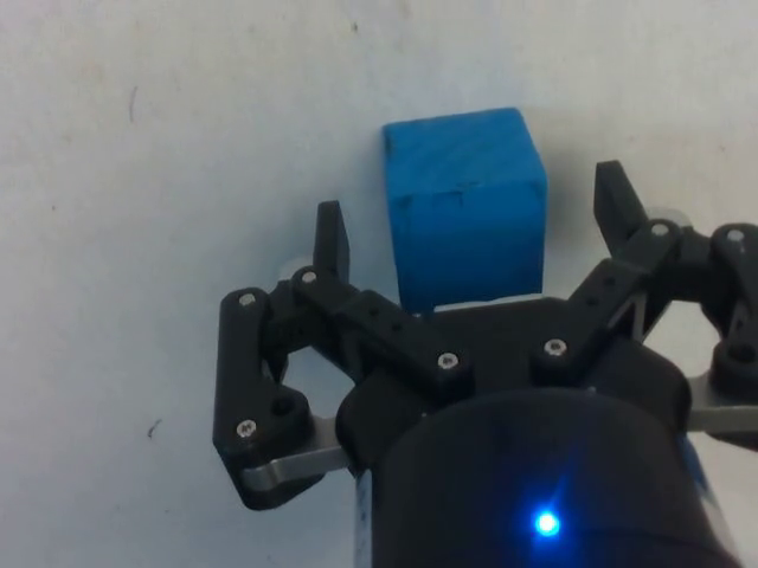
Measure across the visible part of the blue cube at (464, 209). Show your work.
Actual span ≈ 4.8 cm
Endpoints: (389, 220), (546, 199)
Apparent span = sqrt((546 - 389)^2 + (220 - 199)^2) = 158 px
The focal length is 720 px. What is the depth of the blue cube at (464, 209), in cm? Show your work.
Depth = focal length * actual span / apparent span = 720 * 4.8 / 158 = 21.9 cm
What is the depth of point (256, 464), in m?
0.145
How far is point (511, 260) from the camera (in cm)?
23.1
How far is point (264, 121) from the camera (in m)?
0.253
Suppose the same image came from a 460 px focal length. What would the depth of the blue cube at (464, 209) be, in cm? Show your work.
Depth = focal length * actual span / apparent span = 460 * 4.8 / 158 = 14.0 cm
